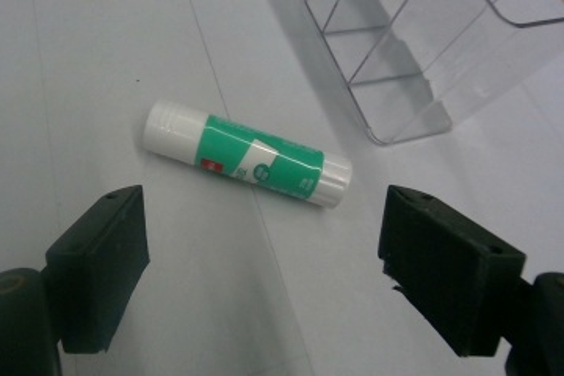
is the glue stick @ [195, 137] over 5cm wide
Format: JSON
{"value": false}
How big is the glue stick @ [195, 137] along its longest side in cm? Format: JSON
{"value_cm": 9}
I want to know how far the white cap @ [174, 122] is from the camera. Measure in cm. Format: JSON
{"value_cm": 15}
